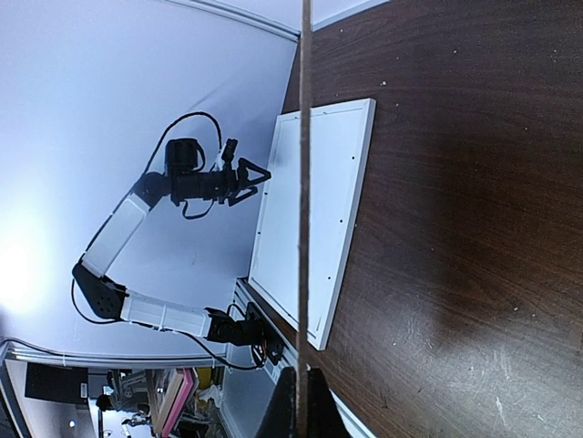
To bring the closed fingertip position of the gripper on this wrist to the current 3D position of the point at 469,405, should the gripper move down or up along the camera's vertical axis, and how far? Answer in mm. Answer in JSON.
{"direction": "down", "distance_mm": 164}

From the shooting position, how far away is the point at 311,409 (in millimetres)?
68

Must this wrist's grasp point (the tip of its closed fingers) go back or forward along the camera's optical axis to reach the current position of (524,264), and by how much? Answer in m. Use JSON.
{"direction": "forward", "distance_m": 0.163}

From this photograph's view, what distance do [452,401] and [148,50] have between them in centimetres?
88.6

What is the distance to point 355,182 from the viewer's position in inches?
19.15

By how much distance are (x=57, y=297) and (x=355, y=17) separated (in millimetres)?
976

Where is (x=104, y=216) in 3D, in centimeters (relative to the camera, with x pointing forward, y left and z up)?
(65.8, 46.9, 0.1)

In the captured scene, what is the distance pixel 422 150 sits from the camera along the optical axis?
388 millimetres

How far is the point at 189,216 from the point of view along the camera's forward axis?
756 mm

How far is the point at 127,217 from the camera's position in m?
0.538

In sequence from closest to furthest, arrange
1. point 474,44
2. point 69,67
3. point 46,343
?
point 474,44, point 69,67, point 46,343

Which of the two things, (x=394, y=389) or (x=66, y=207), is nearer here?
(x=394, y=389)

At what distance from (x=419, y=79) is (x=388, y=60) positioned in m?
0.085

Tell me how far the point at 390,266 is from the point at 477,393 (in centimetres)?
21.2

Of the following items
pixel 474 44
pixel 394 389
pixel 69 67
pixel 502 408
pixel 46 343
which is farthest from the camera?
pixel 46 343

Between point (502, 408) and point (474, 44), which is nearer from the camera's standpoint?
point (502, 408)

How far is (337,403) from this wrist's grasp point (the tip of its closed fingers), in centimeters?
46.7

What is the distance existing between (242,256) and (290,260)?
0.246m

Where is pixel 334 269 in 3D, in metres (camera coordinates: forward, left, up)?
(0.511, -0.065, -0.088)

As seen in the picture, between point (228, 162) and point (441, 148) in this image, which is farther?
point (228, 162)

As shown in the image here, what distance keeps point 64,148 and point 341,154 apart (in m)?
0.626

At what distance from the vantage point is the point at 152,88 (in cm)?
64.3

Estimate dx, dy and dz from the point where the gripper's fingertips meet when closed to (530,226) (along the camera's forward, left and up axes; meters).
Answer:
(0.161, -0.239, 0.045)

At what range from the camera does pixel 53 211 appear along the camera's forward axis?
58.7 cm

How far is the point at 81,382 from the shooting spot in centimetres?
70.8

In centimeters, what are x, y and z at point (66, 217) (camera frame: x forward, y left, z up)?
(60.7, 55.8, -0.1)

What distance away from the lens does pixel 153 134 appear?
67.4 centimetres
